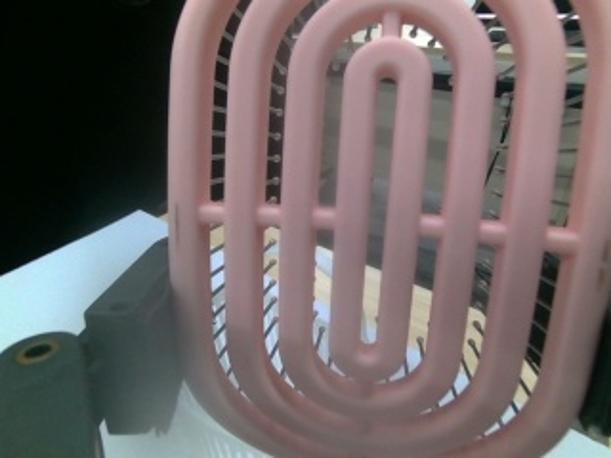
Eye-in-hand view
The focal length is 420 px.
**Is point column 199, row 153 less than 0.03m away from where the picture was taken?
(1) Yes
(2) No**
2

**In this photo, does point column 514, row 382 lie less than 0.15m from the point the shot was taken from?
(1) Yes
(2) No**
1

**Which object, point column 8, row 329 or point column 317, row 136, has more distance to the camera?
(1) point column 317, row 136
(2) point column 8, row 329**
2

